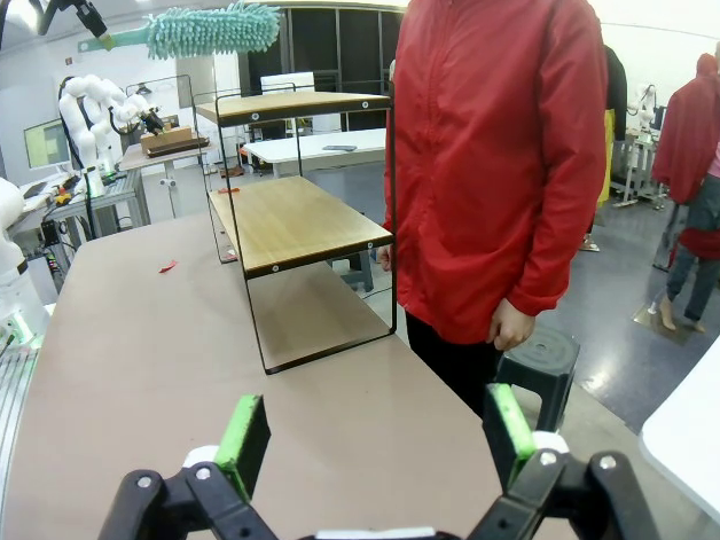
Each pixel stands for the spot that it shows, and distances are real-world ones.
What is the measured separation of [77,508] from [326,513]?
0.287m

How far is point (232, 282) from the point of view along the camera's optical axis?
0.788m

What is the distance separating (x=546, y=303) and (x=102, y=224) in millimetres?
2706

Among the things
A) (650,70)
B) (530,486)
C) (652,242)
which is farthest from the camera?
(650,70)

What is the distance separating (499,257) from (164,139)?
2337 mm

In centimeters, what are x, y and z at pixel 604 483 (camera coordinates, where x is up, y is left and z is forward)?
(-5.0, -5.9, 7.7)

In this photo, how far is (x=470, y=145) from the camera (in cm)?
56.1

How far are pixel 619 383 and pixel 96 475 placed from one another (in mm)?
1813

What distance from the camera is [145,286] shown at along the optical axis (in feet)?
2.589

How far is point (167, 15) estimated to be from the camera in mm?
627

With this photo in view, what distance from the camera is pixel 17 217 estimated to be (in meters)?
0.793

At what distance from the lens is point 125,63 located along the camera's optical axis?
15.807ft

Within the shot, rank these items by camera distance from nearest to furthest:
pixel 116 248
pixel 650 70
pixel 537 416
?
pixel 116 248 → pixel 537 416 → pixel 650 70

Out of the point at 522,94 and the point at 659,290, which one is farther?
the point at 659,290

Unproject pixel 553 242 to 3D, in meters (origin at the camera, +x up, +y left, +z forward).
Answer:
(0.041, -0.276, 0.546)

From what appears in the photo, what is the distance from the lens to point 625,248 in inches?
103.94

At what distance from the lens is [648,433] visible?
0.395 m

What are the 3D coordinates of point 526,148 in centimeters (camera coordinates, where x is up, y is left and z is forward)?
(17.8, -24.2, 54.9)

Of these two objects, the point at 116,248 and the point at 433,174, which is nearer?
the point at 433,174

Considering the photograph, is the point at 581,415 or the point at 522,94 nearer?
the point at 522,94

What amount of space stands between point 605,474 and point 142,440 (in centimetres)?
50.7

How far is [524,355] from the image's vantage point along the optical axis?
119.2cm

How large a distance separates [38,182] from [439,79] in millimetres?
3180
